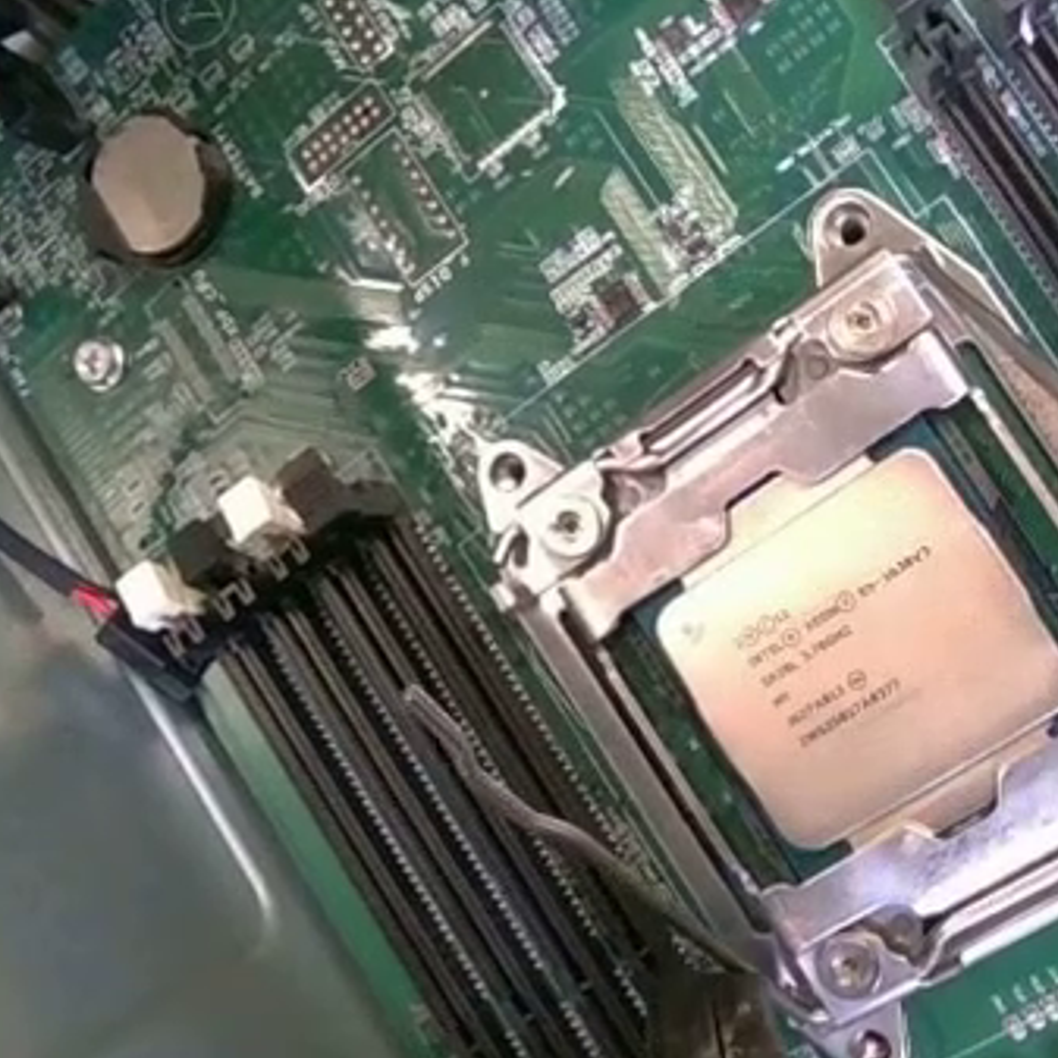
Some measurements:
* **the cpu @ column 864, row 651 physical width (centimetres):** 4
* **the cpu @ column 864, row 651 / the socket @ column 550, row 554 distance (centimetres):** 4
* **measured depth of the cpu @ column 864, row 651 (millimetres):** 157
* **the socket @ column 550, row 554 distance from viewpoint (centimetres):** 17
